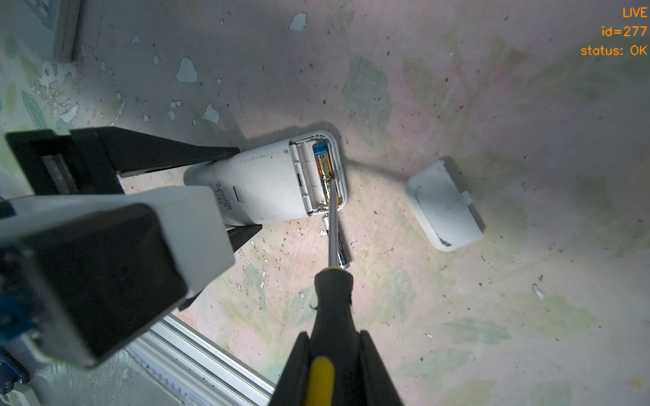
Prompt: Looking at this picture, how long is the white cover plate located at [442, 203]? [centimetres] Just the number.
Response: 5.3

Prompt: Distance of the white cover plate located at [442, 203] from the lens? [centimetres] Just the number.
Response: 14.5

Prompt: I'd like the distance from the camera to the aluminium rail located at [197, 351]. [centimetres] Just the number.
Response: 27.9

